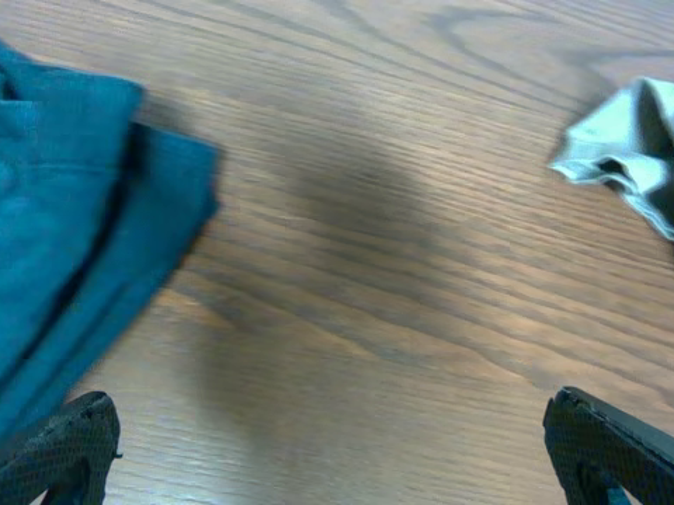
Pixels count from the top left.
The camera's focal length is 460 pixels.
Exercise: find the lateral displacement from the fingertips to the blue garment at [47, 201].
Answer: Left 0.111 meters.
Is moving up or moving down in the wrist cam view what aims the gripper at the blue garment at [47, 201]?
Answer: Up.
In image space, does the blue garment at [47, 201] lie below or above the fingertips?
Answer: Above.
